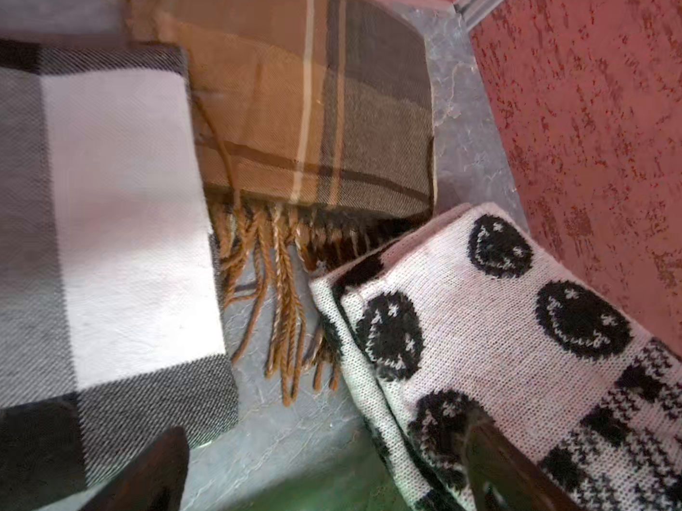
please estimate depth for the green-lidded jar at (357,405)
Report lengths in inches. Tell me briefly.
I don't see any green-lidded jar in this image.
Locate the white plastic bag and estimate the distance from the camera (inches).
I can't see the white plastic bag here.
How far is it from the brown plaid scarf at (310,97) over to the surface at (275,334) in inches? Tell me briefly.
I'd say 7.1in.
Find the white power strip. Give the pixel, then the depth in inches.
I can't find the white power strip in this picture.
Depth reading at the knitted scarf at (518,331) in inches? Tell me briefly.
Close to 9.8in.
